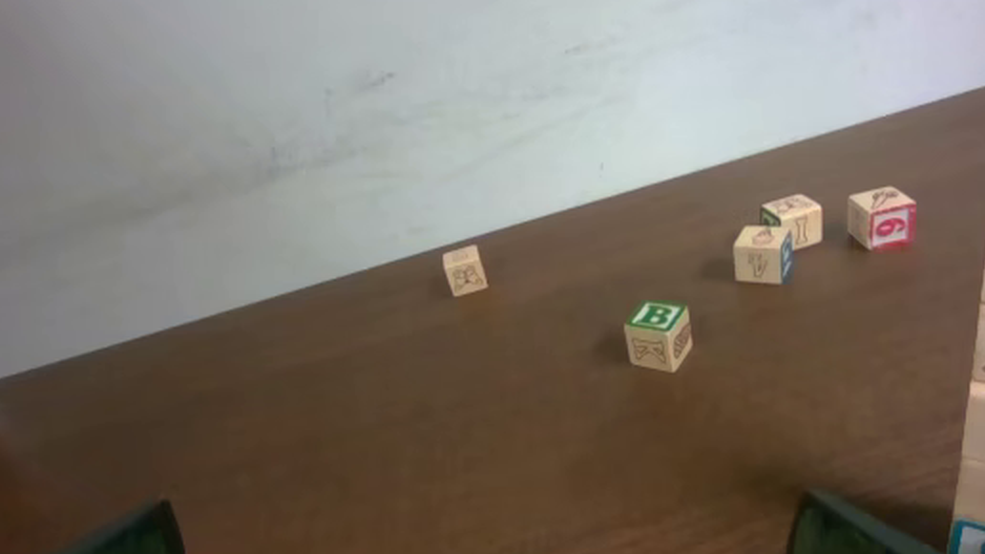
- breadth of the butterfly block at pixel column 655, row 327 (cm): 4
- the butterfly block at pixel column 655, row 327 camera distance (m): 0.37
